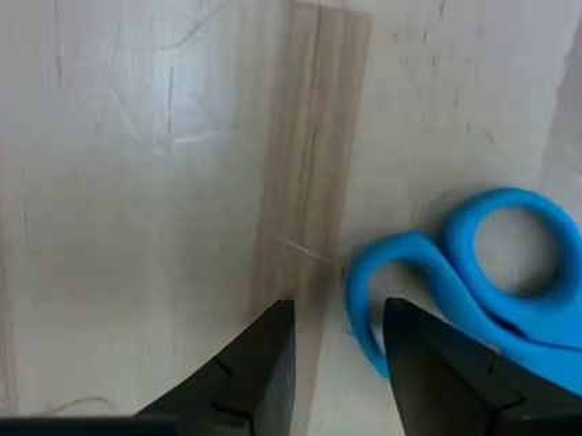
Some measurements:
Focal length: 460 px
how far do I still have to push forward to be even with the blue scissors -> 0.005 meters
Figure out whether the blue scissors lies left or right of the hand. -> right
